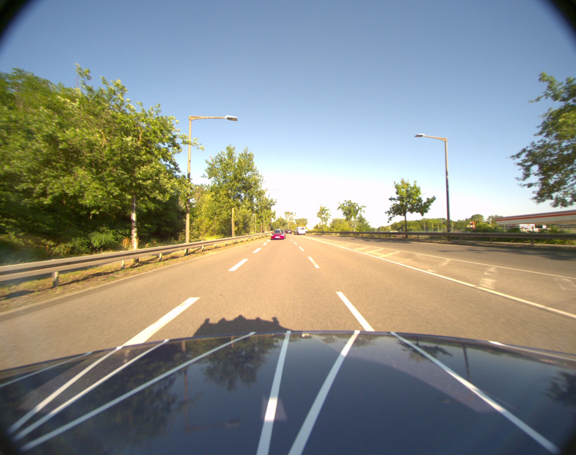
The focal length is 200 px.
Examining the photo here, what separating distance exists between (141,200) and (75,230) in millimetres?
7098

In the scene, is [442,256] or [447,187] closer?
[442,256]

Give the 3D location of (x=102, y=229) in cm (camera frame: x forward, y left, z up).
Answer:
(1328, 1226, 0)

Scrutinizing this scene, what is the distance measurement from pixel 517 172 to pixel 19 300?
808 inches

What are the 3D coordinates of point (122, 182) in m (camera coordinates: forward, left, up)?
(7.38, 6.09, 1.73)

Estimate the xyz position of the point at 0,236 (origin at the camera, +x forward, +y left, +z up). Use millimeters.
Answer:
(9207, 13154, -330)

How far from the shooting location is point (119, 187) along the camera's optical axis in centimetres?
781

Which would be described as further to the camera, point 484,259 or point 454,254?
point 454,254

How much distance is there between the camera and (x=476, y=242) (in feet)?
54.3

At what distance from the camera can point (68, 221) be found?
11674 mm

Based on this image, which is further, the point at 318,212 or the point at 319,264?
the point at 318,212

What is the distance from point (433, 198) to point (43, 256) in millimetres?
27711

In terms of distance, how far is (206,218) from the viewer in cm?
3080

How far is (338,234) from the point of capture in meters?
37.4

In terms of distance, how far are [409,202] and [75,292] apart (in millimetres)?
23827

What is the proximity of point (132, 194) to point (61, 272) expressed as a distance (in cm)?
380

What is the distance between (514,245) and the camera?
1271cm

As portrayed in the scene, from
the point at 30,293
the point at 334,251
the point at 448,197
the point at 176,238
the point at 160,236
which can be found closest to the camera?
the point at 30,293

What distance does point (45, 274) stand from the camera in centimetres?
489

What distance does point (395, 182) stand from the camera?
21274mm

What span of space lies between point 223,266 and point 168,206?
52.6 ft

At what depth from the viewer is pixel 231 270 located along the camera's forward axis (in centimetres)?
846

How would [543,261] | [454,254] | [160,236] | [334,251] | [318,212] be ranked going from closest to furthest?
[543,261], [454,254], [334,251], [160,236], [318,212]
